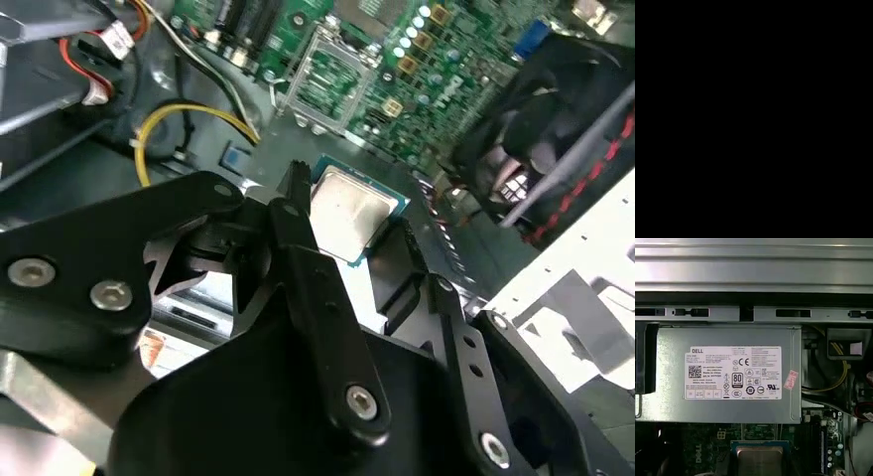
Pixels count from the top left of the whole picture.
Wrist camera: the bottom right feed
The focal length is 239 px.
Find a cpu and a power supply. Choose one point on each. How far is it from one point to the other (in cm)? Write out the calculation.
Cpu: pixel (759, 471), depth ≈ 15.0 cm
Power supply: pixel (729, 373), depth ≈ 19.2 cm
Difference in the image plane ≈ 6.5 cm
Depth difference = 19.2 − 15.0 = 4.2 cm
Distance = √(difference in the image plane² + depth difference²) = √(6.5² + 4.2²) = 7.7 cm
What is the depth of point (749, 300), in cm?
17.9
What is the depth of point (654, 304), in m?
0.182
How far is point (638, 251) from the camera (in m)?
0.356
